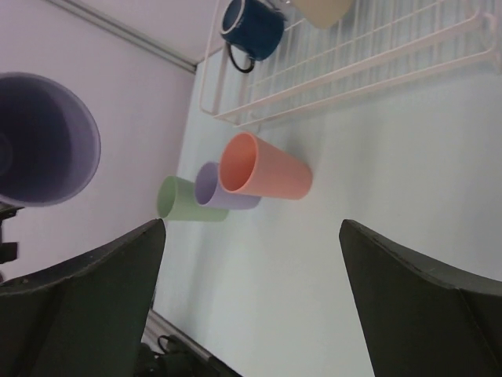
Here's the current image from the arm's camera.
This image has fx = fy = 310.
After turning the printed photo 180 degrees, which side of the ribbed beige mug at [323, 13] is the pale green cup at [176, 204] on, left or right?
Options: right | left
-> right
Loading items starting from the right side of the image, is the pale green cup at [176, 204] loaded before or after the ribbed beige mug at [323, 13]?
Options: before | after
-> after
